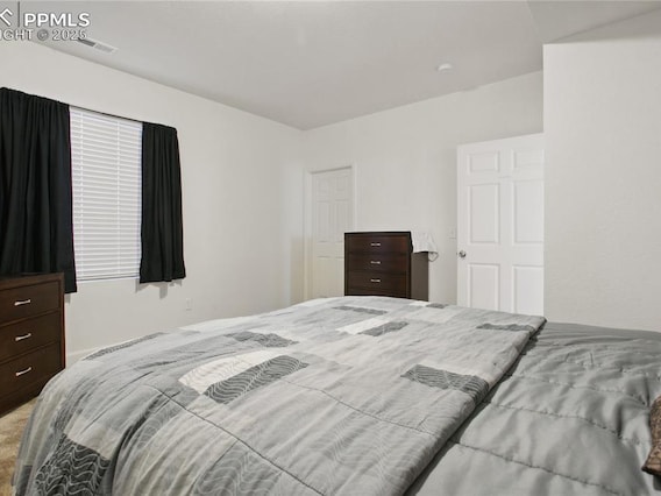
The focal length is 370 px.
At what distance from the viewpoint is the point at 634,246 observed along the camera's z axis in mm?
2351

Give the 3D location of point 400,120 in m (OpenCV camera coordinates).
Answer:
(0.81, -1.48, 4.36)

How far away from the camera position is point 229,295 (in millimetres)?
4317

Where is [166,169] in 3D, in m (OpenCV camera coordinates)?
(-1.63, -0.78, 3.65)

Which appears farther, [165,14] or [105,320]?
[105,320]

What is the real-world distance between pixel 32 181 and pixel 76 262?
73 cm

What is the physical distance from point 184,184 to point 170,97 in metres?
0.88

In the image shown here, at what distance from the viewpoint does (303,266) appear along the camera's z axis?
17.5 feet

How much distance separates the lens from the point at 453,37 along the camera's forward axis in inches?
113

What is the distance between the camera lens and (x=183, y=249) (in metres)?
3.83

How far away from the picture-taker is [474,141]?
3880 mm

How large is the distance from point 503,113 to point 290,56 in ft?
7.01

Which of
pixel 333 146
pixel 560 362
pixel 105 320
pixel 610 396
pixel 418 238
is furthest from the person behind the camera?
pixel 333 146

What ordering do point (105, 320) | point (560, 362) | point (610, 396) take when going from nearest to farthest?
point (610, 396) < point (560, 362) < point (105, 320)

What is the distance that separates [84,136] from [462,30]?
10.5 ft

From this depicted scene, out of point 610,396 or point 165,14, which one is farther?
point 165,14

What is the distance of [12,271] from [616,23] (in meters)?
4.41

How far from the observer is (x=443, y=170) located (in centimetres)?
408

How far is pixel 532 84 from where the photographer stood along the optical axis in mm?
3550

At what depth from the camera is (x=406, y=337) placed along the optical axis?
4.49ft

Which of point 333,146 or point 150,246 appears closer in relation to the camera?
point 150,246

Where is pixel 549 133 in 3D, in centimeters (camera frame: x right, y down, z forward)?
(151, -79, 263)

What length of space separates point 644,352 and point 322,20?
2.56 meters
